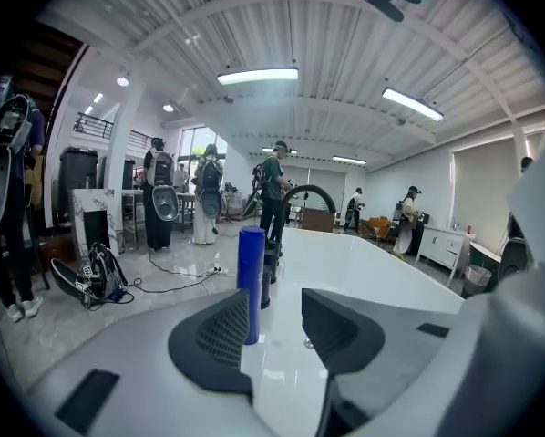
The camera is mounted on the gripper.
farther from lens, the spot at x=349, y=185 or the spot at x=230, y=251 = The spot at x=349, y=185.
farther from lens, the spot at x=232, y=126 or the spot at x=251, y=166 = The spot at x=251, y=166.
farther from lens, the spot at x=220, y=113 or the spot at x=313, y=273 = The spot at x=220, y=113.
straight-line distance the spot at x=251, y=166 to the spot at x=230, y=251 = 4.41 metres.
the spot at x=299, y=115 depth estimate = 2.89 metres.
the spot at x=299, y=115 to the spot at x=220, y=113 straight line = 2.01 metres.
